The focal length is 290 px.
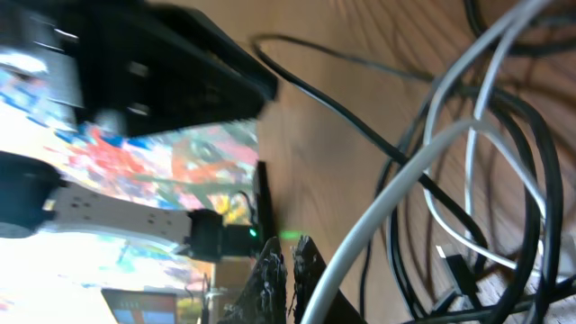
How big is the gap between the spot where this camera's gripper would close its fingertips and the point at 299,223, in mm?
335

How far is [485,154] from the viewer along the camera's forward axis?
6.03 inches

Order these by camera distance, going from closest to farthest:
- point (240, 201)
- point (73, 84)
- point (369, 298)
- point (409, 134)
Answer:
point (73, 84) → point (409, 134) → point (369, 298) → point (240, 201)

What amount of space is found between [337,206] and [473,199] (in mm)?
166

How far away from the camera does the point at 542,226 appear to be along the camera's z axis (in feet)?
0.402

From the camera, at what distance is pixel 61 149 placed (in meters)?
1.082

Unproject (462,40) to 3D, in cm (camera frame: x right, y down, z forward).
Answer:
(10.7, -7.3, 17.5)

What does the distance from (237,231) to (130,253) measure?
1324mm

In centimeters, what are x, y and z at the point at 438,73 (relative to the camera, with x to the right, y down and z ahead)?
(10.1, -5.7, 19.1)

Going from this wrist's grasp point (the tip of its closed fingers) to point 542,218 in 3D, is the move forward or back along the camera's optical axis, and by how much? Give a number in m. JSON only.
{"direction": "forward", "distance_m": 0.027}

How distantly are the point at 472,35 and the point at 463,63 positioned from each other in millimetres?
16

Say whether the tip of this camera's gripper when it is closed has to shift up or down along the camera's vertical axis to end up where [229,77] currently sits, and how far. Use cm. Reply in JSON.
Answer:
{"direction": "up", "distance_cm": 7.6}

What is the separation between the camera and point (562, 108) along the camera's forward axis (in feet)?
0.400

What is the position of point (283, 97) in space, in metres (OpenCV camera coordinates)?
(-0.003, -0.127, 0.590)

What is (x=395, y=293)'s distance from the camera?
0.689ft

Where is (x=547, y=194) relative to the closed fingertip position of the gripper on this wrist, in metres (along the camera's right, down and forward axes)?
(0.106, -0.021, 0.022)

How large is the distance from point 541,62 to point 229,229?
49.6 cm

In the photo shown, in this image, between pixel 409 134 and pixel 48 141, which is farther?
pixel 48 141

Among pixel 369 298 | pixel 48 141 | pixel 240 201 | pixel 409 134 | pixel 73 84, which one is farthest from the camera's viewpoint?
pixel 240 201

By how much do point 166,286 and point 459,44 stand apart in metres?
2.040

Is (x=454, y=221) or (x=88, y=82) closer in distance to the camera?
(x=88, y=82)

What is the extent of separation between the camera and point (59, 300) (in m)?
1.730

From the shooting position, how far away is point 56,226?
0.385m

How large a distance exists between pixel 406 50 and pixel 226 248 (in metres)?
0.436

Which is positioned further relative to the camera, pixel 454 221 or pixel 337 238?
pixel 337 238

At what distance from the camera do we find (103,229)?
16.78 inches

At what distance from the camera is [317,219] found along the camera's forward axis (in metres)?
0.363
